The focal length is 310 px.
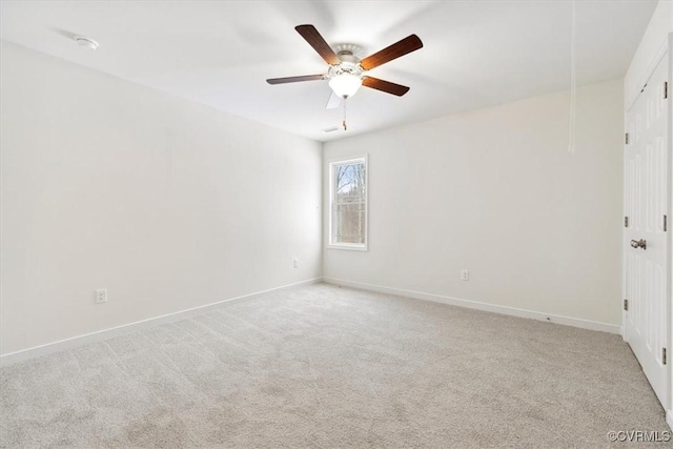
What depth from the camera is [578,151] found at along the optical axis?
10.4 feet

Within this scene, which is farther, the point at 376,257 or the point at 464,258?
the point at 376,257

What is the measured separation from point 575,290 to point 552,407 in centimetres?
187

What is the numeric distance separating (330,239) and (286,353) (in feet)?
9.73

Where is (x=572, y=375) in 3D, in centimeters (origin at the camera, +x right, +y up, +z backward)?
(171, -110, -222)

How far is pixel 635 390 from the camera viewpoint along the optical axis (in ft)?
6.63

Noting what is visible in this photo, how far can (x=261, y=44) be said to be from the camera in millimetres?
2420

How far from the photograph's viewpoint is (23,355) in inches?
96.7

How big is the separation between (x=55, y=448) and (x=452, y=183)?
13.8 ft

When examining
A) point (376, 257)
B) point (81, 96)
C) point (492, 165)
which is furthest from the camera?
point (376, 257)

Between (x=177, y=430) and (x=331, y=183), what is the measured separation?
167 inches

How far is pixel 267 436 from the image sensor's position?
1615 millimetres

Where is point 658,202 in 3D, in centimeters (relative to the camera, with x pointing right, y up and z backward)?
(209, 14, -199)

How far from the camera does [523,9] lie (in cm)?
202

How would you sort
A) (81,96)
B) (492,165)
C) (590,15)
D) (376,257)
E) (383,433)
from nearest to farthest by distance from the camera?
(383,433)
(590,15)
(81,96)
(492,165)
(376,257)

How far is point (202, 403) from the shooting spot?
1.92 metres

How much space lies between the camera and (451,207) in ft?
13.3

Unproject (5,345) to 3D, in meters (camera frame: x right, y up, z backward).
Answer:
(-2.56, -0.94, -2.38)

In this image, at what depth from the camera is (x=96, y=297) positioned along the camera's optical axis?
285 centimetres

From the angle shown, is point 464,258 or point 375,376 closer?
point 375,376

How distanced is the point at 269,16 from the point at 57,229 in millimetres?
2484

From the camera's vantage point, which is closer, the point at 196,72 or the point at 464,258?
the point at 196,72

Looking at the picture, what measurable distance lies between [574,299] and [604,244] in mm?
630
